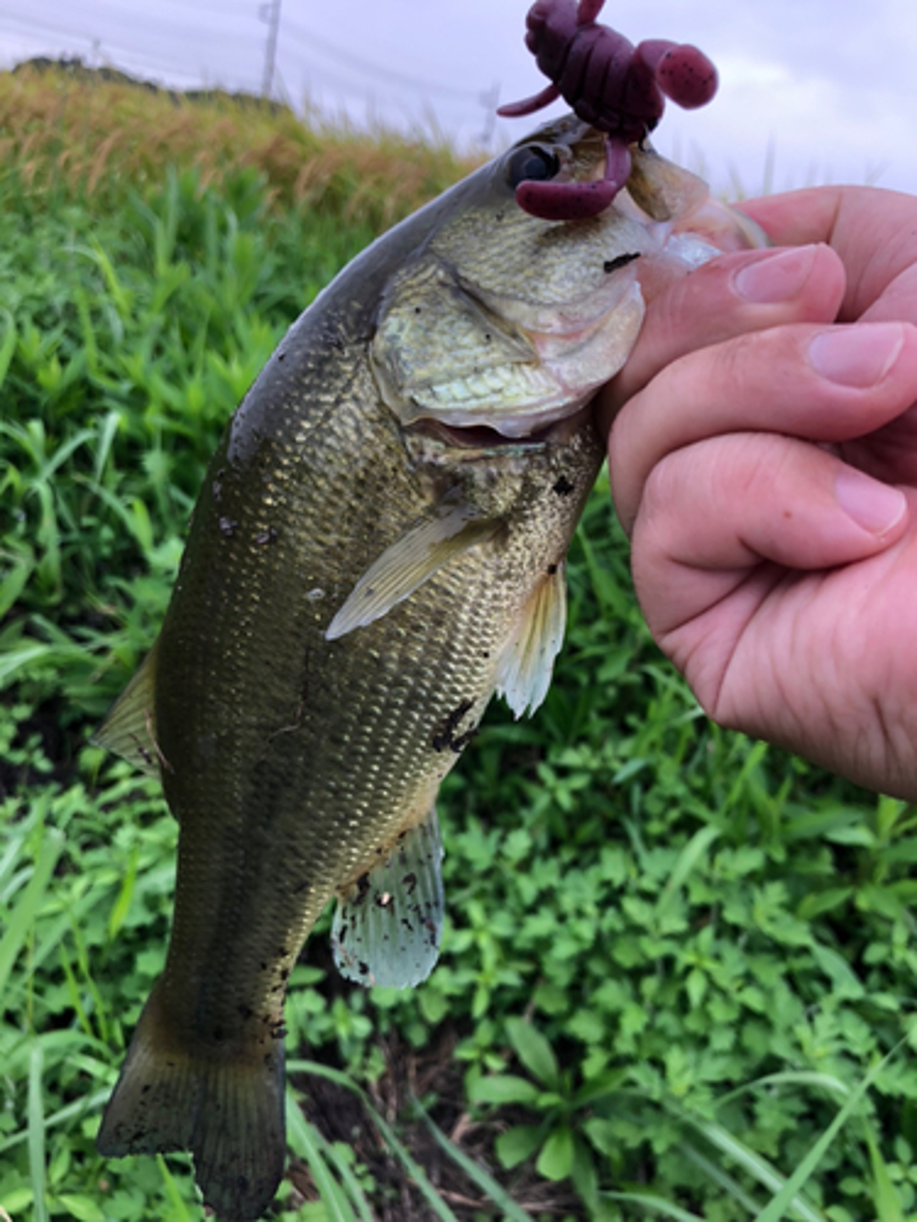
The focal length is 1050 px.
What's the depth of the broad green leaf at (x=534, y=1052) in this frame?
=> Approximately 63.5 centimetres.
